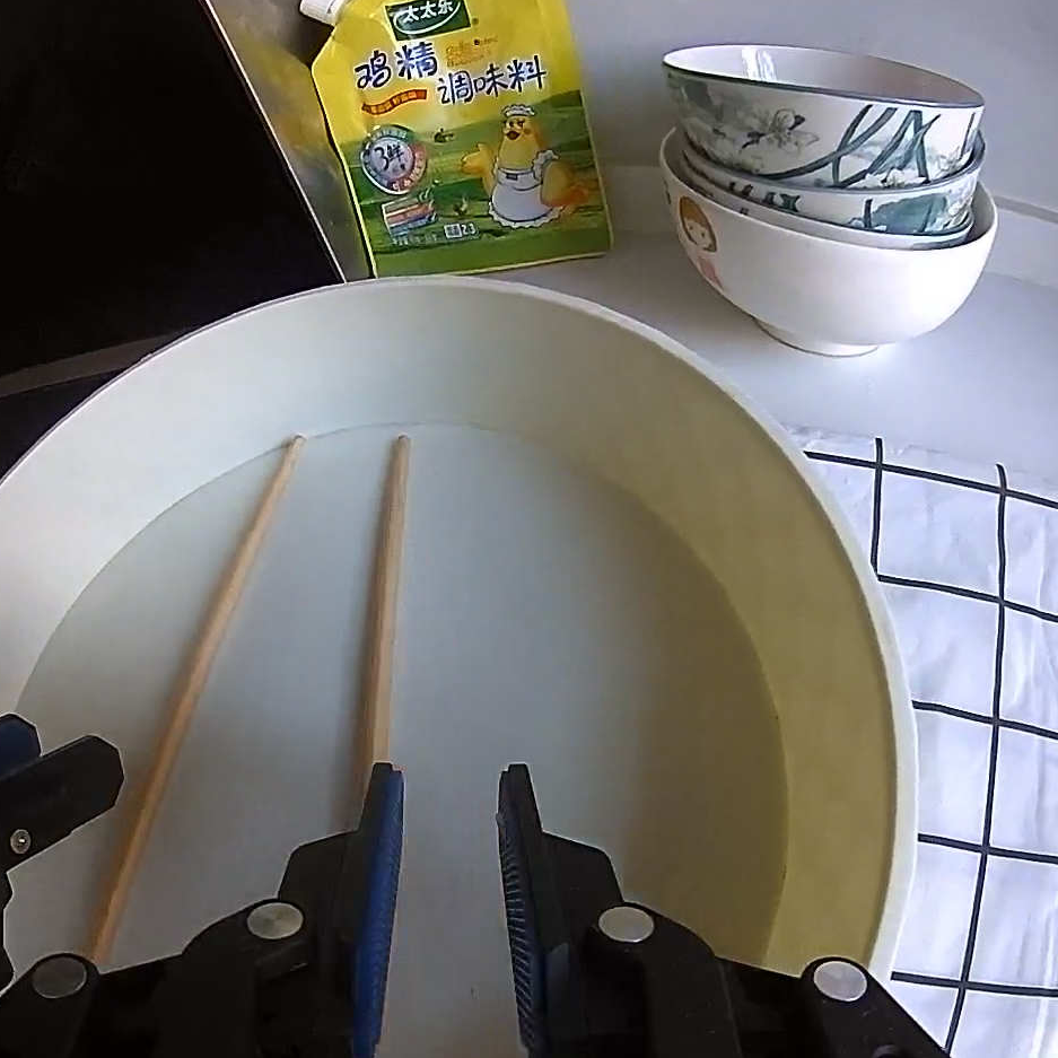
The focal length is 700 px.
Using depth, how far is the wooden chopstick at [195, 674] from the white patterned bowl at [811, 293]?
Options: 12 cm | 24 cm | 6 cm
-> 24 cm
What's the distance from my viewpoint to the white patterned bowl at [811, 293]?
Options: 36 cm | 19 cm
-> 19 cm
